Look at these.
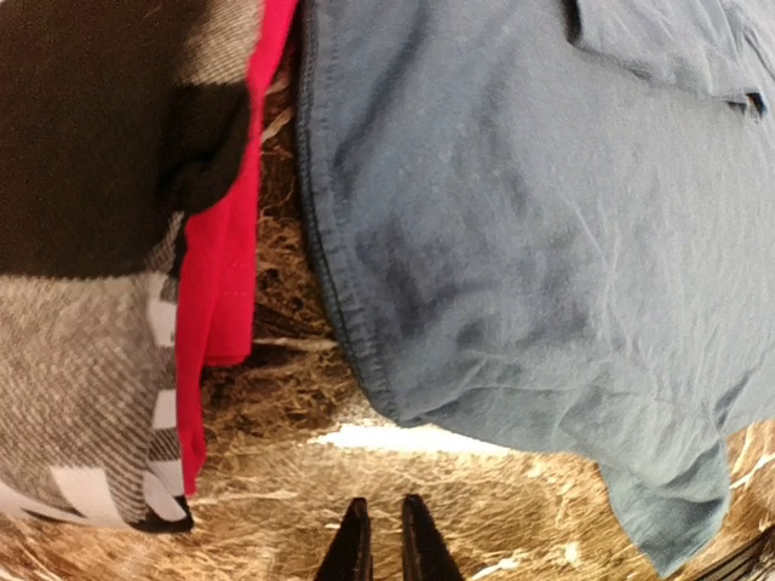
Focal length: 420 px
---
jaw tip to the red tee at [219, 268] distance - 2.7 inches
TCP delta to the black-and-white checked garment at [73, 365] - left by 1.4 inches, up by 2.6 inches, back by 1.3 inches
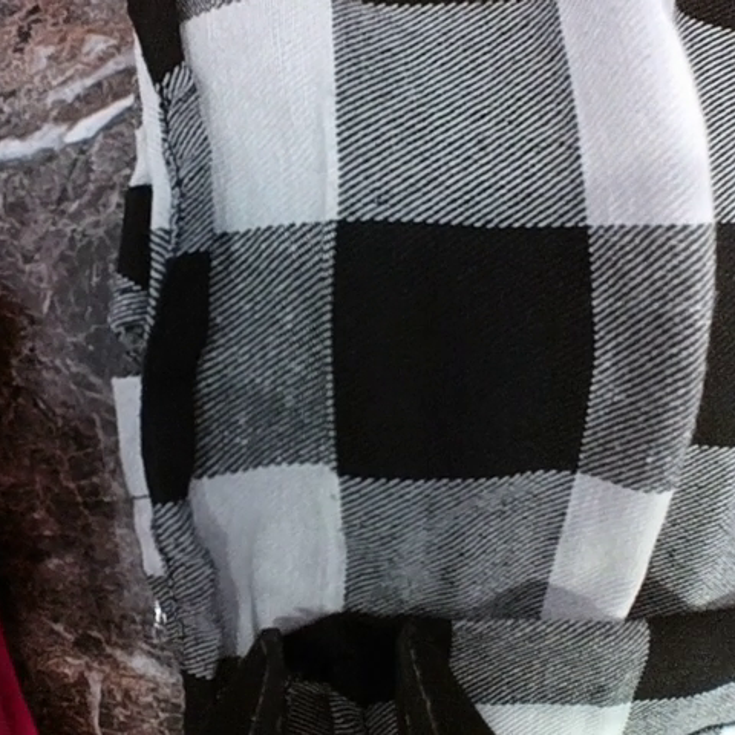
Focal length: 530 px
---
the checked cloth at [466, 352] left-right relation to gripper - right
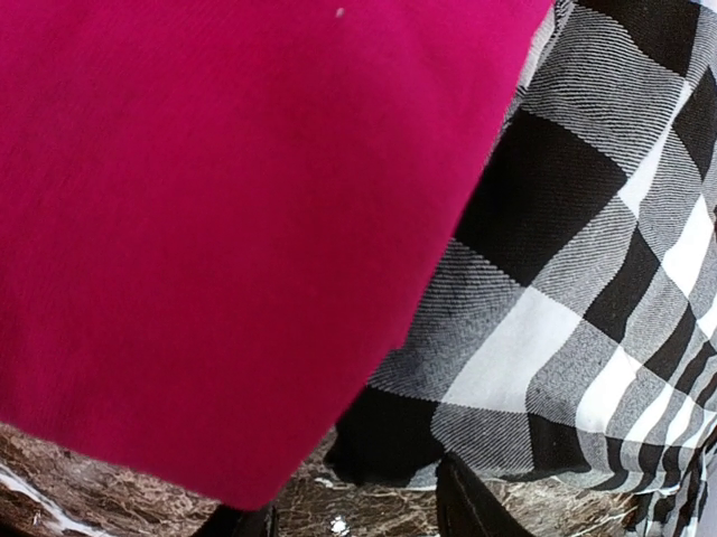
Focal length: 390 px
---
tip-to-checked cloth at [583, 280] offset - right by 2.7 inches, up by 1.7 inches, forward by 1.2 inches
